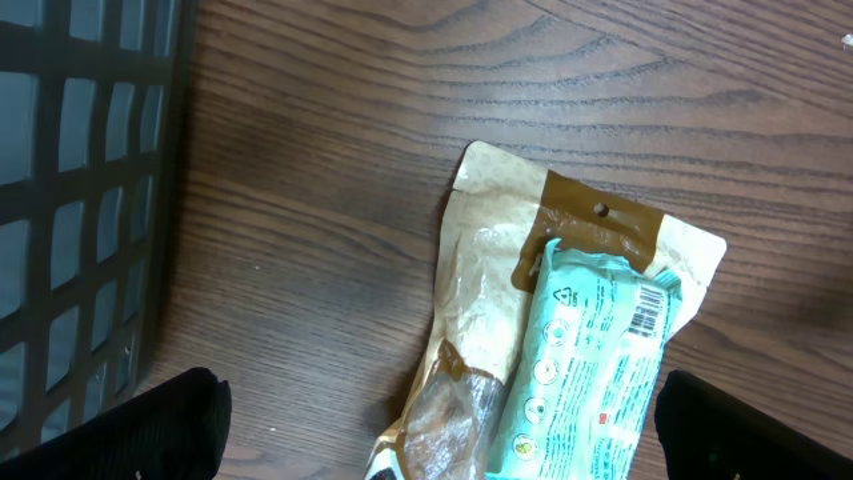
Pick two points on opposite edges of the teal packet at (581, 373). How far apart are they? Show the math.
Physical span: about 6.7 cm
Opposite edges: (521, 357), (651, 392)
Span in pixels = sqrt((651 - 521)^2 + (392 - 357)^2) = 135 px
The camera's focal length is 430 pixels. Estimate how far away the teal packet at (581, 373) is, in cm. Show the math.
Distance from the camera = focal length * physical span / span in pixels = 430 * 6.7 / 135 = 21.3 cm
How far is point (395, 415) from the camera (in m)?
0.263
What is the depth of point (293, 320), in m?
0.245
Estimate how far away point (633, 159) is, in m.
0.224
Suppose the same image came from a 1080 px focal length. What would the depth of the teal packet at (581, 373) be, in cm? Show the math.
Distance from the camera = focal length * physical span / span in pixels = 1080 * 6.7 / 135 = 53.6 cm
